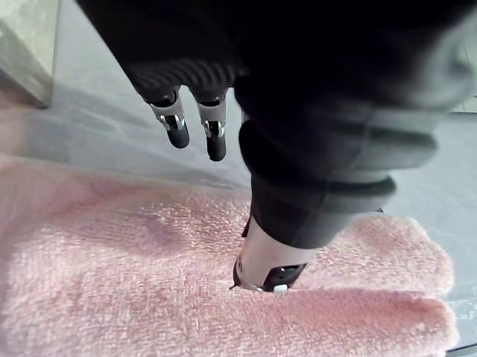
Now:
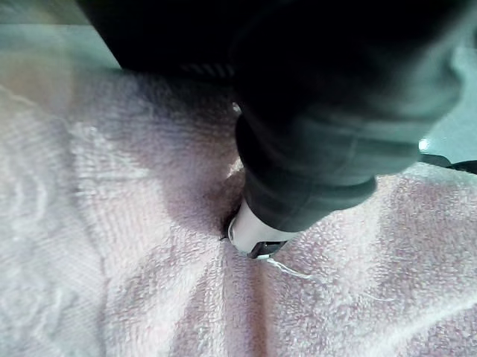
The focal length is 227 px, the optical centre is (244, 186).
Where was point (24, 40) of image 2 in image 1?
out of view
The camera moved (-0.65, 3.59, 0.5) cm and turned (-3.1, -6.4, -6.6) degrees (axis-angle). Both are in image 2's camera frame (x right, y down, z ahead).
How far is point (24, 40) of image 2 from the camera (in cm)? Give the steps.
Same point in image 1: out of view, so can't triangulate
Estimated depth ≈ 19.0 cm
